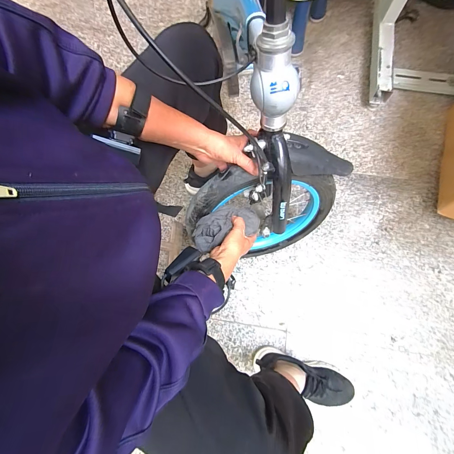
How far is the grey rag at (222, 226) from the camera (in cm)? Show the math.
Opposite edges: (192, 238), (257, 214)
Actual size ≈ 13.8 cm
Size in pixels = √((257 - 192)² + (238 - 214)²) = 69 px
Focal length ≈ 260 px
Depth = focal length × actual size / size in pixels = 260 × 13.8 / 69 = 52.0 cm
